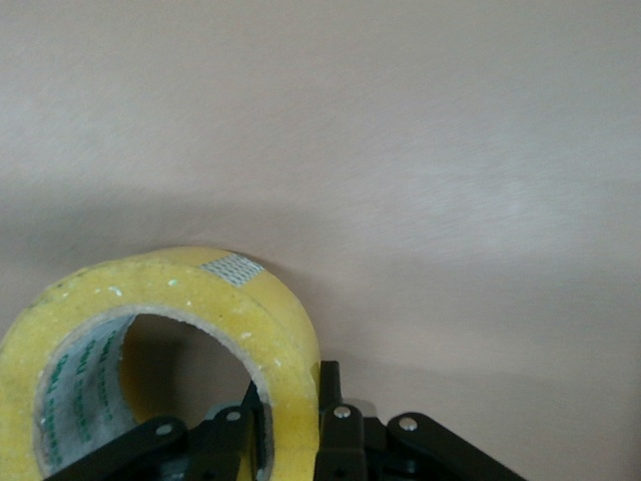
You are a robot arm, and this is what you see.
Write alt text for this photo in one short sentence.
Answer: A black gripper holds a roll of yellow tape by its rim above a plain, pale surface.
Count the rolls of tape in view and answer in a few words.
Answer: One roll
What's the depth to the tape @ x=180, y=331? Measure in mm. A rough figure will do. Digits only.
Answer: 174
Can you tell how far the spot at x=466, y=327 is from the camera? Measure in mm. A rough figure will do. Digits only.
Answer: 179
The spot at x=287, y=39 — depth? Measure in mm. A rough figure will do. Digits only.
Answer: 166
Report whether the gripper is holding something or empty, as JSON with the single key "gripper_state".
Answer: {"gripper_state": "holding something"}
